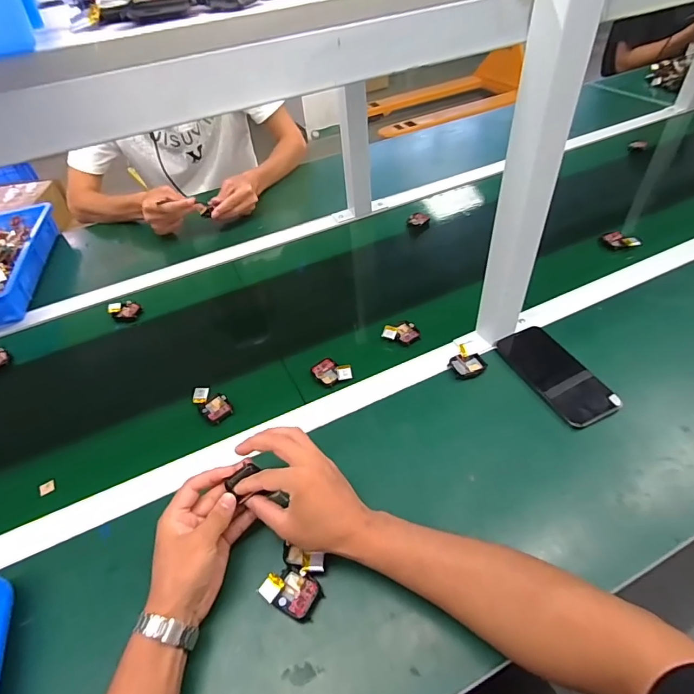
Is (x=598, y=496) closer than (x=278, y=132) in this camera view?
Yes

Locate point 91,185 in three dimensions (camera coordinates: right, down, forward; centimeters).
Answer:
(-56.8, -35.8, 94.9)

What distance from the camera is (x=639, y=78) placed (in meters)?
1.23

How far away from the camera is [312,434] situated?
0.53m

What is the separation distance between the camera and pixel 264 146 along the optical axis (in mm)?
1130

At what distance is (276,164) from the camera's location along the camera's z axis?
0.99 meters

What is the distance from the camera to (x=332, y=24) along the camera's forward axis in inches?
12.14

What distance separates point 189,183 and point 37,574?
907 millimetres

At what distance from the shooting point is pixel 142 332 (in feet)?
4.07

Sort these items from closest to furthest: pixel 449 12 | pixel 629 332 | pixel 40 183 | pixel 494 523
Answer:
pixel 449 12
pixel 494 523
pixel 629 332
pixel 40 183

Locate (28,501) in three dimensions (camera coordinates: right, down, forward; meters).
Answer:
(-0.382, 0.185, 0.513)

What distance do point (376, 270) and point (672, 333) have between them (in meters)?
0.57

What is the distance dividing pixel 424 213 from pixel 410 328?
1.032ft

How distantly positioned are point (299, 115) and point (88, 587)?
8.490 feet

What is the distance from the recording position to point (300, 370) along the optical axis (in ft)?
2.02

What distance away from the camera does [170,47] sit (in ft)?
0.91

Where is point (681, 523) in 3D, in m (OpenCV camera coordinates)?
(0.336, 0.178, 0.429)

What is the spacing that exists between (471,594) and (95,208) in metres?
0.99

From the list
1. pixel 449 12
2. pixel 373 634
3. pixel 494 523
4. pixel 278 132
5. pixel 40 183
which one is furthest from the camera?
pixel 40 183

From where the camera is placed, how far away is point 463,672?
362 mm

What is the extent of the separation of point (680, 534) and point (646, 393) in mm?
168

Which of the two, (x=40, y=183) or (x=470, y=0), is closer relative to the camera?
(x=470, y=0)

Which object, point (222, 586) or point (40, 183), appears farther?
point (40, 183)
